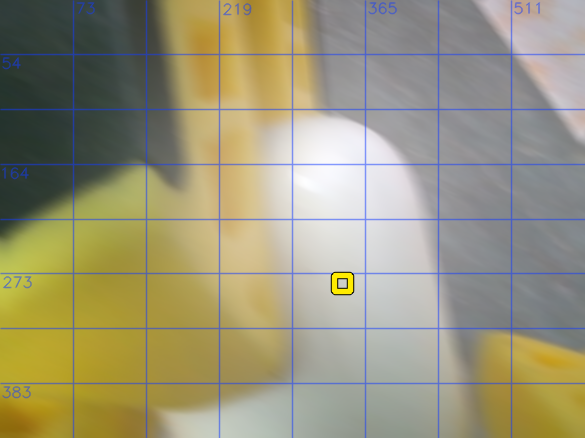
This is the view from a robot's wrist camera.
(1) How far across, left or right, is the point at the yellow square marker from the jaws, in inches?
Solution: 0.1 inches right
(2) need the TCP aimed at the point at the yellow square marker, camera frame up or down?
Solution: Up
